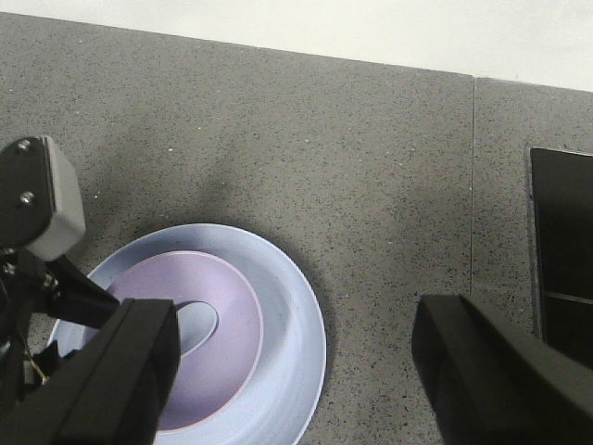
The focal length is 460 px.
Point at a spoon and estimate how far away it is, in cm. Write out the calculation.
Pixel: (196, 315)
Edges: (196, 301), (200, 346)
Size in the image = √((200 - 196)² + (346 - 301)²) = 45 px
Physical size ≈ 3.8 cm
Distance from the camera = focal length × physical size / size in the image = 460 × 3.8 / 45 = 38.8 cm
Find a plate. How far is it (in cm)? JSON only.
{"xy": [272, 412], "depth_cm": 36.2}
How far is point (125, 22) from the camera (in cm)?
62.2
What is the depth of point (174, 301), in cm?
40.1
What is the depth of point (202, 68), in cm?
58.3
